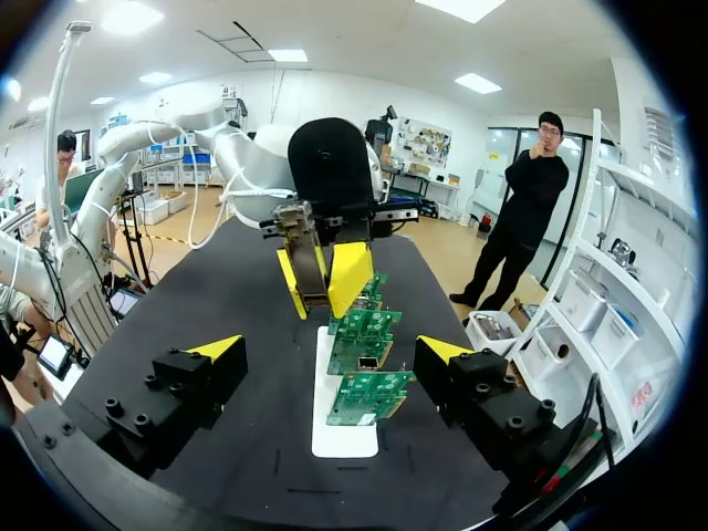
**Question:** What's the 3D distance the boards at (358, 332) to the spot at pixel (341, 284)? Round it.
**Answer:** 15 centimeters

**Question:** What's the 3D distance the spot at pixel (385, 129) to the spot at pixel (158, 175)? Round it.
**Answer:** 462 centimeters

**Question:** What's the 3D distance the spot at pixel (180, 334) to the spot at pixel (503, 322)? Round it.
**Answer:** 180 centimeters

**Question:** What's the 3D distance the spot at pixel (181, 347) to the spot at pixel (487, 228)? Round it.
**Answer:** 473 centimeters

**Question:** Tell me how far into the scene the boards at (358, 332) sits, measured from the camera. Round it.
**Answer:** 24 centimeters

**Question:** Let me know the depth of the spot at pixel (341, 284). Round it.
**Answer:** 11 centimeters

